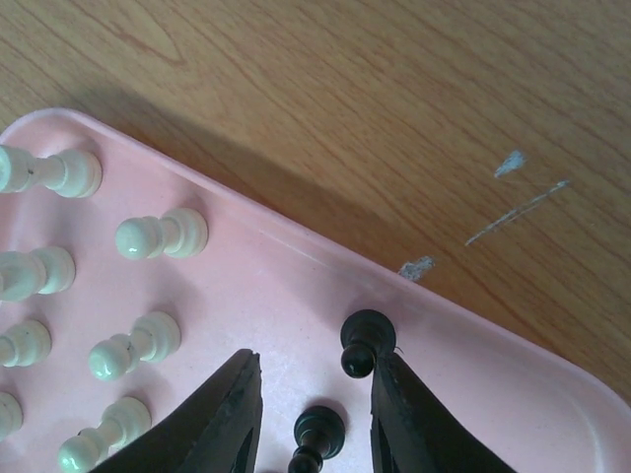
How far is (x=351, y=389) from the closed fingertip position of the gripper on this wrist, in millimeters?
26

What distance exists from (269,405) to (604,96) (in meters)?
0.127

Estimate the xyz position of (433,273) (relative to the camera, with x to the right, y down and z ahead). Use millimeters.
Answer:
(33, 11, 109)

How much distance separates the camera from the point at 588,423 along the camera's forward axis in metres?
0.098

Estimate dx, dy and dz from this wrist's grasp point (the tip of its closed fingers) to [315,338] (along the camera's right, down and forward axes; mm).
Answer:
(-1, -2, 23)

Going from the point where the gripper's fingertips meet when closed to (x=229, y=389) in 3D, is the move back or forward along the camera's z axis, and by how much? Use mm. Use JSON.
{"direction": "back", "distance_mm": 28}

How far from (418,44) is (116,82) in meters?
0.100

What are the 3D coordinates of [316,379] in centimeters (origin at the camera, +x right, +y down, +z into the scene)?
(0.0, 4.4, 11.9)

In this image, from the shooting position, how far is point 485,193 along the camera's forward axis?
103 millimetres

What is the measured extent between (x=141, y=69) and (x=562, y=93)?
0.126 metres

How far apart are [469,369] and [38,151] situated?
0.159 meters

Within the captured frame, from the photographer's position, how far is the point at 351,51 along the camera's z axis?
0.109m

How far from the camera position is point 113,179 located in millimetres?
133

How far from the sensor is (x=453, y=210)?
0.106 m

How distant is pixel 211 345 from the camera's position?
5.05 inches

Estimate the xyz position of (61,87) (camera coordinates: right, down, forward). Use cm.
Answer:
(-9.2, -5.4, 13.8)

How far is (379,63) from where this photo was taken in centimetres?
10.8

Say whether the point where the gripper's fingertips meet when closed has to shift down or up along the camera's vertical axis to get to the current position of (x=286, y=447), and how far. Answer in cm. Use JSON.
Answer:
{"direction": "down", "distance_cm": 3.5}

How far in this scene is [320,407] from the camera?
0.390 ft

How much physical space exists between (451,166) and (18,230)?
0.515ft

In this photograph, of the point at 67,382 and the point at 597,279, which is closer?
the point at 597,279

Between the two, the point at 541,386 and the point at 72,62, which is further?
the point at 72,62

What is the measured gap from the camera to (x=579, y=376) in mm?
89

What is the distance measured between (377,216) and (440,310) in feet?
0.103

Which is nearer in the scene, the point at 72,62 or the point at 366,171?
the point at 366,171
